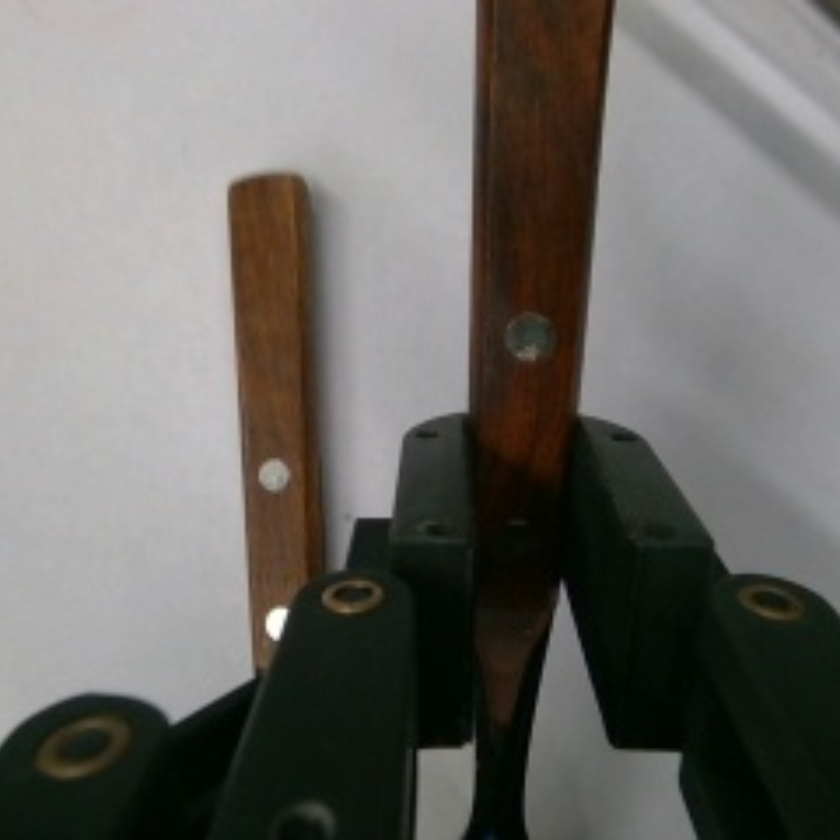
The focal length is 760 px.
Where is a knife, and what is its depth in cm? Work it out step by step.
Pixel: (278, 400)
Endpoints: (239, 423), (316, 419)
Size in the image = √((316 − 239)² + (423 − 419)²) = 77 px
Physical size ≈ 1.4 cm
Distance = focal length × physical size ÷ size in the image = 760 × 1.4 ÷ 77 = 13.8 cm
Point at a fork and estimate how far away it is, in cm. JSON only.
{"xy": [540, 211], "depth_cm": 8.1}
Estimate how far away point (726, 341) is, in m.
0.143
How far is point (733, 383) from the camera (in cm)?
14.2
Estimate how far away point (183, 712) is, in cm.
14.5
